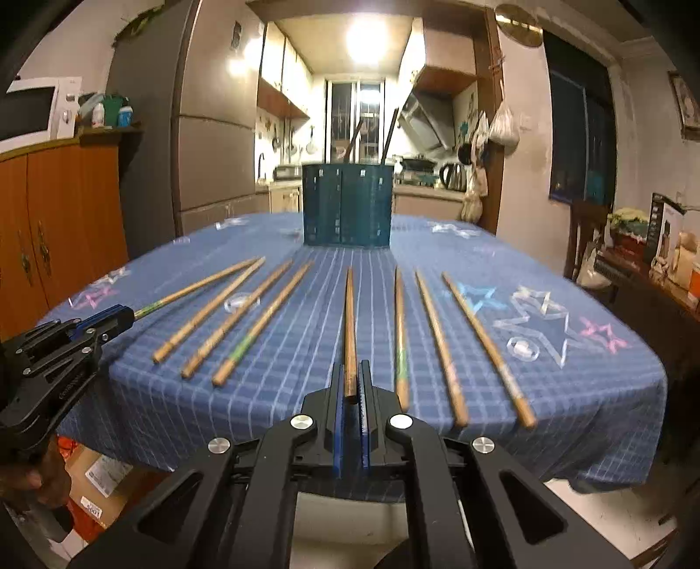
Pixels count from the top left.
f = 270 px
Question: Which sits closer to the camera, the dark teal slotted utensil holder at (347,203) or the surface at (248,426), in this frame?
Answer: Pretty sure it's the surface at (248,426).

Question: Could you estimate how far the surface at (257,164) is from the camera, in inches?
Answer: Roughly 91.4 inches from the viewpoint.

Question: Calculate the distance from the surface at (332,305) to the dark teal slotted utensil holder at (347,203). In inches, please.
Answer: The distance is about 8.5 inches.

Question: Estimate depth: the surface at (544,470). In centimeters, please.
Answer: I'd say 13.4 centimeters.

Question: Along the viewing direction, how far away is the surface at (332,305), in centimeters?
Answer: Maybe 24.7 centimeters.

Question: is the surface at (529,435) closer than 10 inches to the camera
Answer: yes

